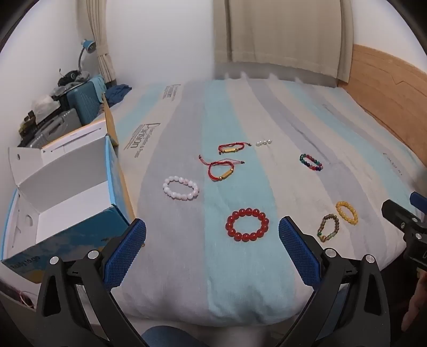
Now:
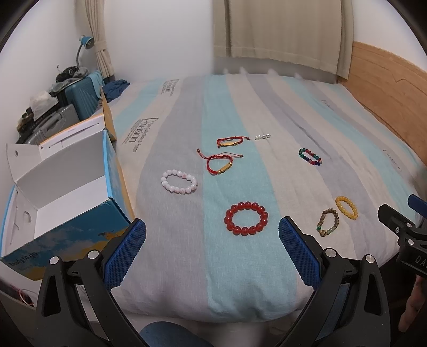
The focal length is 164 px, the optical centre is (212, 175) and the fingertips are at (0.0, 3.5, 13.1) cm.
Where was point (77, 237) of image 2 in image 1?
[80, 242]
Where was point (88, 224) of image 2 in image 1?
[91, 230]
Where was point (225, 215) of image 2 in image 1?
[226, 222]
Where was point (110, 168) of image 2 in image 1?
[112, 174]
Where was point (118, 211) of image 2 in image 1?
[121, 217]
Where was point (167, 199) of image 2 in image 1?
[168, 205]
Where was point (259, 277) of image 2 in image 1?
[259, 282]
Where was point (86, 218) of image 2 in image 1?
[89, 224]
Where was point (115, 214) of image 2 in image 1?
[118, 220]
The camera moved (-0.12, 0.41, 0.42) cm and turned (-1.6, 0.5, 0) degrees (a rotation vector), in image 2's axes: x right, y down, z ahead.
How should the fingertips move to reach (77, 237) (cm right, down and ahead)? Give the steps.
Match in image 1: (80, 242)
Lens distortion: too large to triangulate
Depth by eye ≈ 16.3 cm
Right of the camera ≈ -19.3 cm
Down from the camera ≈ 8.9 cm
Offset = (right, down, depth) − fingertips = (-19.3, 8.9, 16.3) − (0.0, 3.5, 13.1) = (-19.3, 5.4, 3.2) cm
Between the fingers? no
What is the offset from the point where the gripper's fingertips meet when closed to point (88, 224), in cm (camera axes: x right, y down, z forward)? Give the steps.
Match in image 1: (91, 230)
Lens distortion: too large to triangulate
Depth by eye ≈ 16.6 cm
Right of the camera ≈ -16.7 cm
Down from the camera ≈ 6.7 cm
Offset = (right, down, depth) − fingertips = (-16.7, 6.7, 16.6) − (0.0, 3.5, 13.1) = (-16.7, 3.2, 3.5) cm
Between the fingers? no
